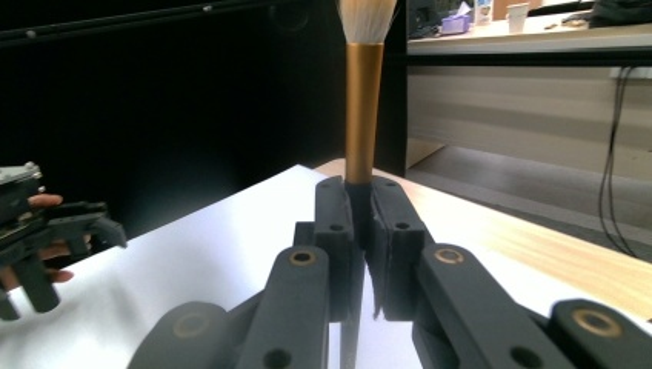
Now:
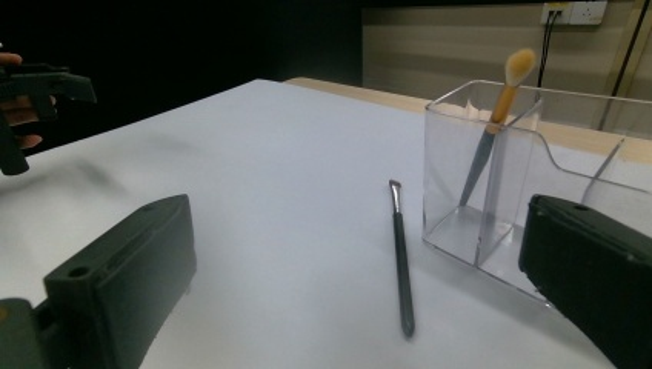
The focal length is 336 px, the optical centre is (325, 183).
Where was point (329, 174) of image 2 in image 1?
[370, 349]
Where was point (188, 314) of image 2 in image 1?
out of view
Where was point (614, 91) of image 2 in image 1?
out of view
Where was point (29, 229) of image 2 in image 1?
out of view
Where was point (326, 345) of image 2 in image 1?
out of view
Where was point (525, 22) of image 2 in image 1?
[591, 75]
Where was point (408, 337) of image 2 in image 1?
out of view
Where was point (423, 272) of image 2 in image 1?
out of view
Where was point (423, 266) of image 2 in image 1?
out of view
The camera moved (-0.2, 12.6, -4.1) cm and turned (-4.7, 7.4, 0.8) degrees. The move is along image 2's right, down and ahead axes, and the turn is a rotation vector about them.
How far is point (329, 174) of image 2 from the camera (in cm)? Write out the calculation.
Same point in image 1: (370, 349)
Lens distortion: small
Without the rotation = (370, 349) rotated by (4.7, -7.4, -0.8) degrees = (328, 314)
Shift in y = 314 − 174 = 140 px
Pixels from centre = 314 − 183 = 131 px
Depth = (focal length × move down − pixels from centre × move ahead) / shift = (336 × 12.6 − 131 × (-4.1)) / 140 = (4233.6 − (-537.1)) / 140 = 4770.7 / 140 = 34.1 cm
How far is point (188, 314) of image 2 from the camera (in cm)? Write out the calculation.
Same point in image 1: out of view, so can't triangulate
Depth by eye ≈ 21.3 cm
